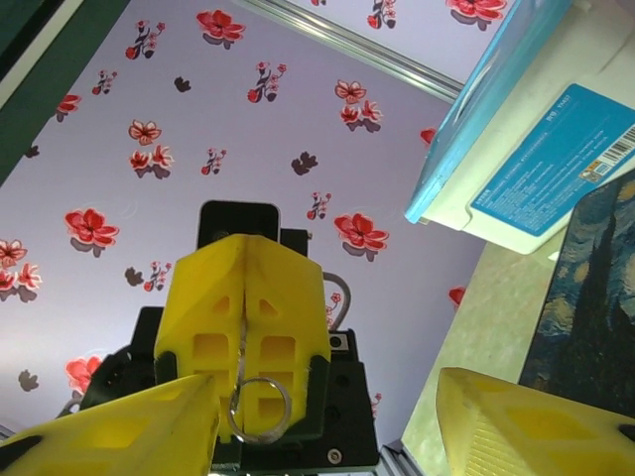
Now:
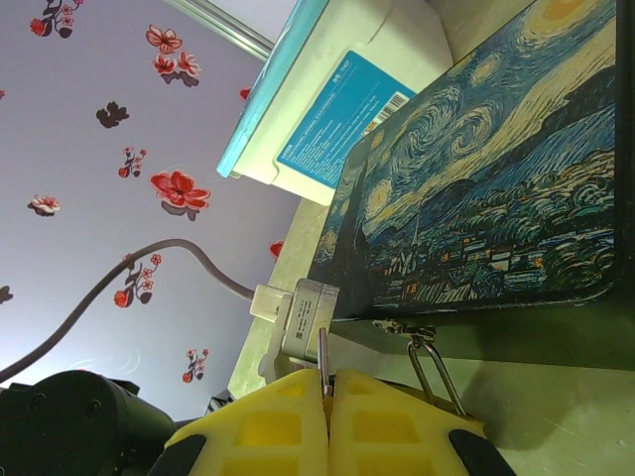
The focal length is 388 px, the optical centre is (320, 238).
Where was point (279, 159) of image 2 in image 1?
[473, 204]
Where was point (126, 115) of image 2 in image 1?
[315, 163]
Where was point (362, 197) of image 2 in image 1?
[613, 264]
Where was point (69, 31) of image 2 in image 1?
[275, 95]
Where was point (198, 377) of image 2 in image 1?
hidden
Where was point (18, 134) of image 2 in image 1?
[233, 184]
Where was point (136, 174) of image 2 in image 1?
[322, 216]
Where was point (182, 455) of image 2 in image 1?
on the gripper
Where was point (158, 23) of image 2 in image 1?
[345, 77]
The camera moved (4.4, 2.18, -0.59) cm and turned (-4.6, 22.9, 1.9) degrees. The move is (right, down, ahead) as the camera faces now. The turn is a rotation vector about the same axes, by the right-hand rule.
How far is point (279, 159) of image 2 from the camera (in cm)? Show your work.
In image 1: (473, 204)
Lens distortion: small
With the camera's turn undone = (473, 204) rotated by (4.6, -22.9, -1.9) degrees = (310, 173)
Disparity in x = 310 − 279 = 31 px
Pixels from centre = 310 − 320 = -10 px
Depth = (focal length × move right − pixels from centre × move ahead) ÷ disparity = (388 × 4.4 − (-10) × (-0.59)) ÷ 31 = (1707.2 − 5.9) ÷ 31 = 1701.3 ÷ 31 = 54.9 cm
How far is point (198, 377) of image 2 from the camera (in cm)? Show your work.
In image 1: hidden, so can't triangulate
Depth by eye ≈ 74.8 cm
